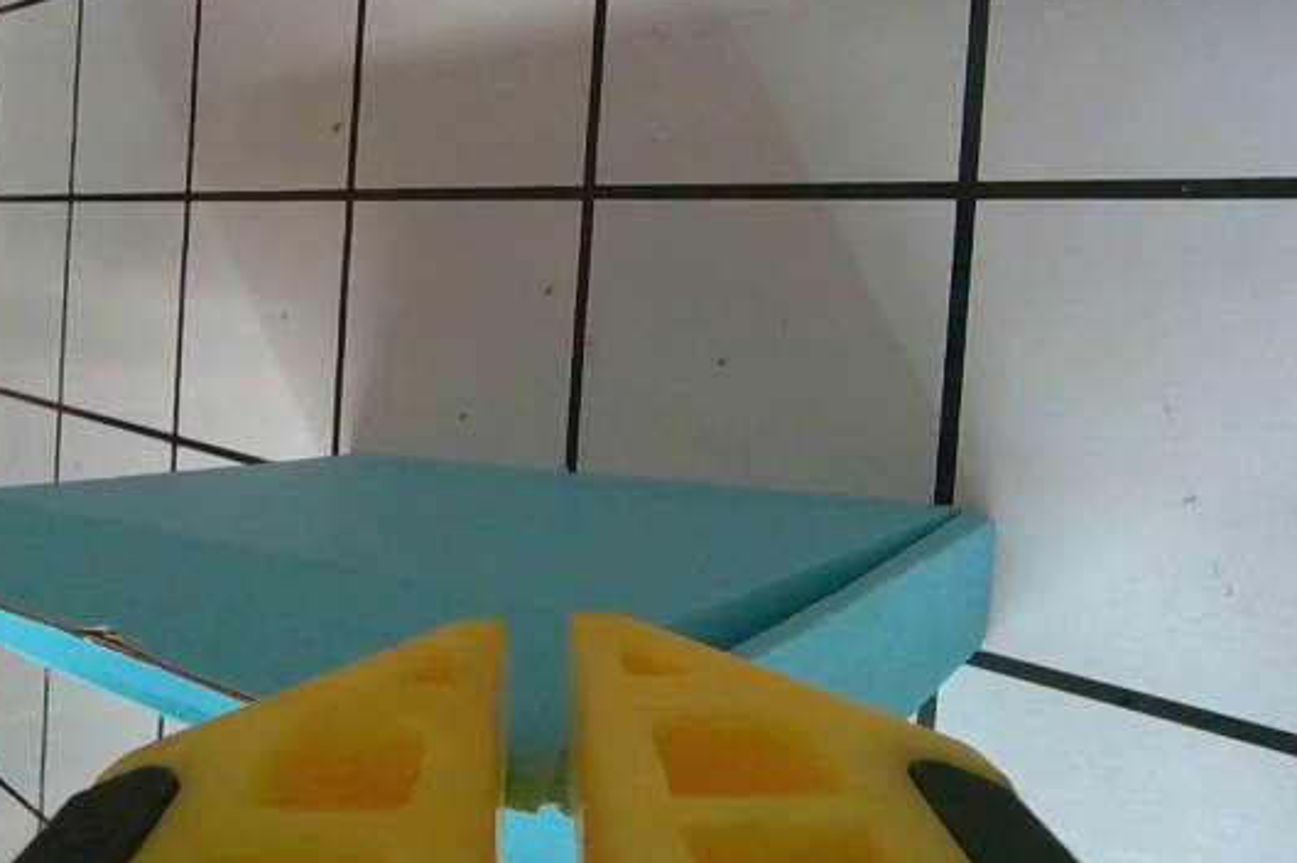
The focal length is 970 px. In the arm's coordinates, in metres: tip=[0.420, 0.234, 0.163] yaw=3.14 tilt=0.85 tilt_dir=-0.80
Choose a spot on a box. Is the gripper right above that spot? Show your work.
Box: at (393, 557)
Spot straight below the gripper: (903, 538)
Error right in the image ≈ -0.063 m
Error up in the image ≈ 0.000 m
Image right, in the arm's axes = (cos(yaw), sin(yaw)) = (cos(3.14), sin(3.14)) = (-1.000, 0.002)
Image up, in the arm's axes = (-sin(yaw), cos(yaw)) = (-0.002, -1.000)
Move = error right × image right + error up × image up = -0.063 × (-1.000, 0.002) + 0.000 × (-0.002, -1.000) = (0.063, 0.000) m
Target = tip + move = (0.420, 0.234) + (0.063, 0.000) = (0.483, 0.234) m
Length of the move = √(0.063² + 0.000²) = 0.063 m
Lined up (within 0.02 m)? 0.063 ≥ 0.02, so no
